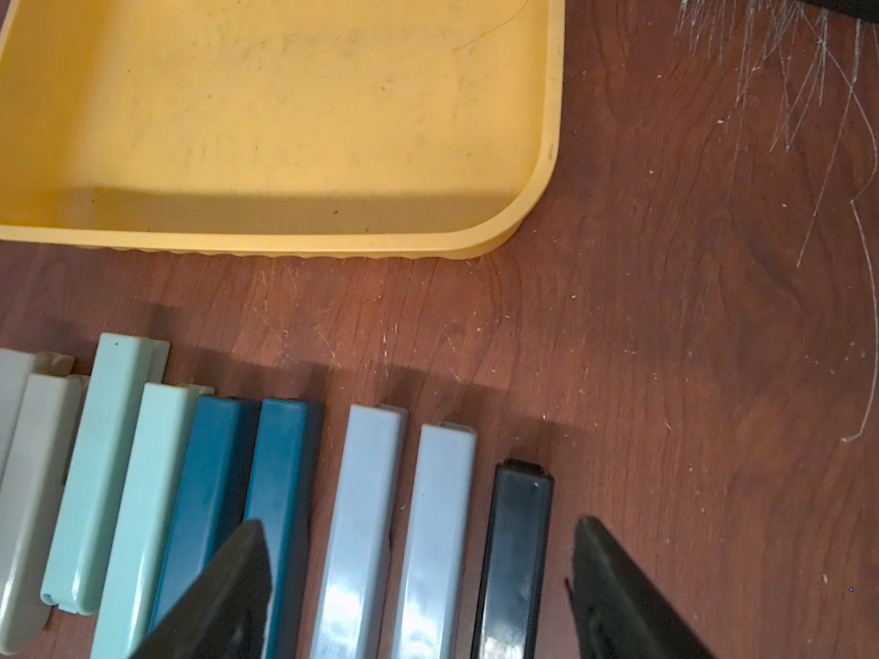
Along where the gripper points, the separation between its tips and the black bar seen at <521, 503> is nine centimetres.
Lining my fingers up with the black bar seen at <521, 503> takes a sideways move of four centimetres to the right.
